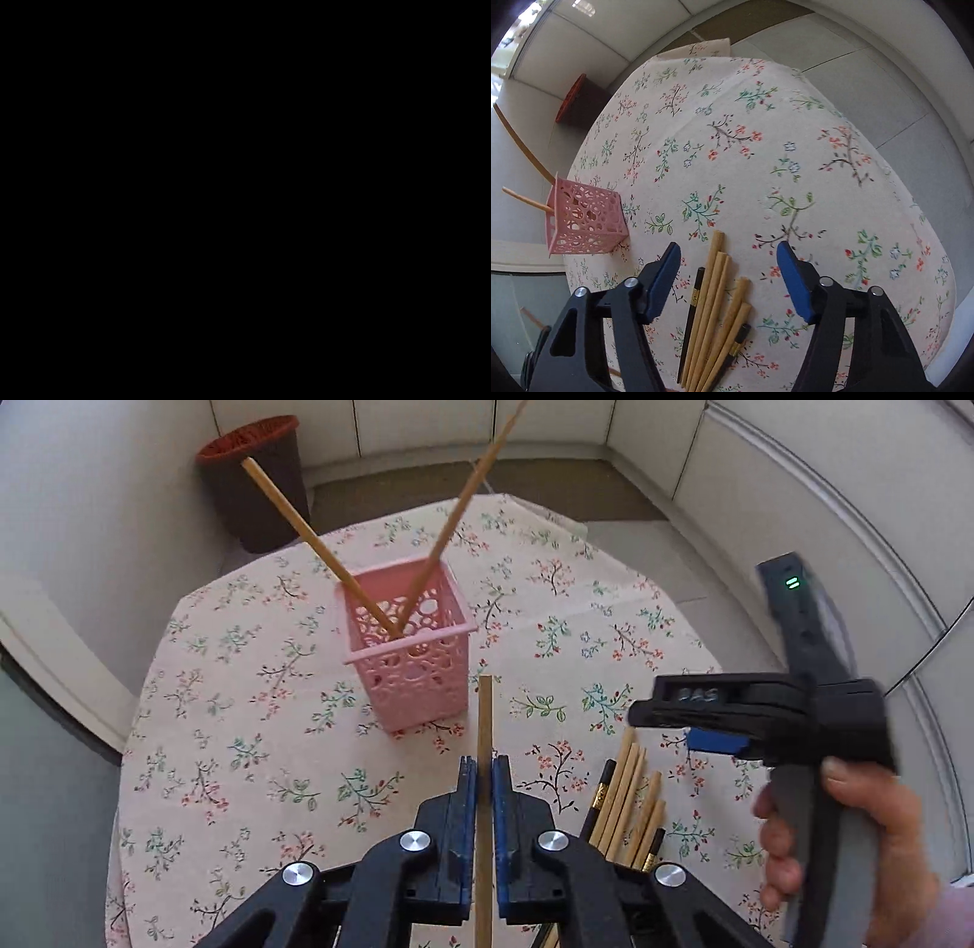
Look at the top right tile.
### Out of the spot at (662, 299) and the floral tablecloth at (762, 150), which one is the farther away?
floral tablecloth at (762, 150)

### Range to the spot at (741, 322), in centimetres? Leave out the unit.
13.4

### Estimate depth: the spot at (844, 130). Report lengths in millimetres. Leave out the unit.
130

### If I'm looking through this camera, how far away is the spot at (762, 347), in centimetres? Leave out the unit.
12.7

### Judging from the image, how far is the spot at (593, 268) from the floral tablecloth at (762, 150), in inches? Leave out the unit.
12.8

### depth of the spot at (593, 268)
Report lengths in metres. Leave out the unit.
0.244

